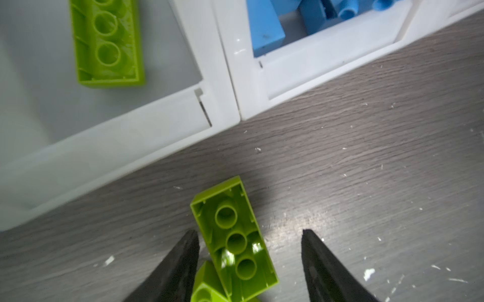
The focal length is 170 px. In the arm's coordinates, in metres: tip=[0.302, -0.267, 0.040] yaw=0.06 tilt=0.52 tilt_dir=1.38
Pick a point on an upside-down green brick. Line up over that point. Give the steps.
Upside-down green brick: pixel (235, 240)
Where the gripper would land: (244, 233)
Gap right in the picture ~ -0.005 m
Gap up in the picture ~ -0.006 m
Picture right, in the arm's axes = (cos(yaw), sin(yaw)) = (cos(0.06), sin(0.06)) = (0.998, 0.060)
Picture up, in the arm's axes = (-sin(yaw), cos(yaw)) = (-0.060, 0.998)
Move = gap right * picture right + gap up * picture up = -0.005 * (0.998, 0.060) + (-0.006) * (-0.060, 0.998) = (-0.005, -0.006) m
Target = tip + move = (0.302, -0.267) + (-0.005, -0.006) = (0.297, -0.273) m
Distance to move = sqrt((-0.005)**2 + (-0.006)**2) = 0.008 m
Lined up before the move (within 0.02 m)? 0.008 < 0.02, so yes
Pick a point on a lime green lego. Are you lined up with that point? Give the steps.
Lime green lego: pixel (107, 44)
Where the gripper would land: (244, 233)
Gap right in the picture ~ -0.080 m
Gap up in the picture ~ 0.105 m
Picture right, in the arm's axes = (cos(yaw), sin(yaw)) = (cos(0.06), sin(0.06)) = (0.998, 0.060)
Picture up, in the arm's axes = (-sin(yaw), cos(yaw)) = (-0.060, 0.998)
Move = gap right * picture right + gap up * picture up = -0.080 * (0.998, 0.060) + 0.105 * (-0.060, 0.998) = (-0.086, 0.100) m
Target = tip + move = (0.302, -0.267) + (-0.086, 0.100) = (0.216, -0.167) m
Distance to move = sqrt((-0.086)**2 + 0.100**2) = 0.132 m
Lined up (within 0.02 m)? 0.132 >= 0.02, so no
